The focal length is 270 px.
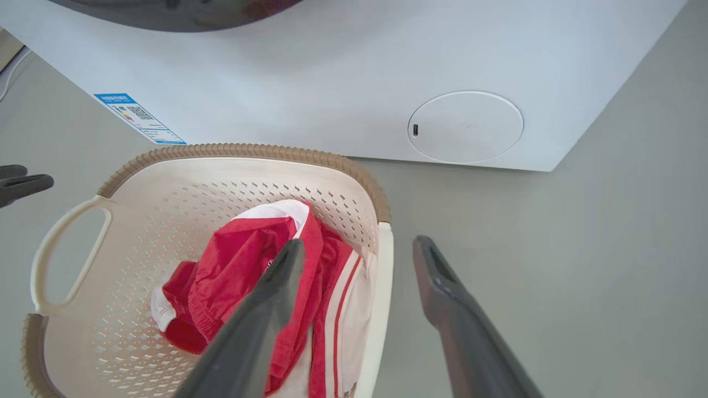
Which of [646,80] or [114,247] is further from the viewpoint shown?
[646,80]

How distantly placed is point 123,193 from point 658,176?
590 millimetres

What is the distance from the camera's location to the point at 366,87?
270 mm

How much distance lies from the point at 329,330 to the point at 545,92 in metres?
0.28

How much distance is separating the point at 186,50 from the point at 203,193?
0.14m

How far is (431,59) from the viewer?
0.753 feet

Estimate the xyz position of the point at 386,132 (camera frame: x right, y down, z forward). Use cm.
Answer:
(4.0, -10.6, 33.1)

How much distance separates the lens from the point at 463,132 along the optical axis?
1.010 ft

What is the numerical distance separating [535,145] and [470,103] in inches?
4.07

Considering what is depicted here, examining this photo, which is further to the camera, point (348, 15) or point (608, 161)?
point (608, 161)

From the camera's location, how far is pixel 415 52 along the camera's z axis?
225 millimetres

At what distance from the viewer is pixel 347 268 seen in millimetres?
244

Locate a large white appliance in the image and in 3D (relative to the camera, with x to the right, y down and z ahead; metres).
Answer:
[332,82], at (-0.021, -0.137, 0.271)

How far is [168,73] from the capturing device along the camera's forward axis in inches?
11.54

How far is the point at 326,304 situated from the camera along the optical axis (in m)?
0.23

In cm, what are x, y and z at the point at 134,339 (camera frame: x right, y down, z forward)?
(-21.9, 11.9, 26.8)

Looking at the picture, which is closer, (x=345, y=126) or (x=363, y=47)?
(x=363, y=47)

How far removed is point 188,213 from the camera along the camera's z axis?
0.31m
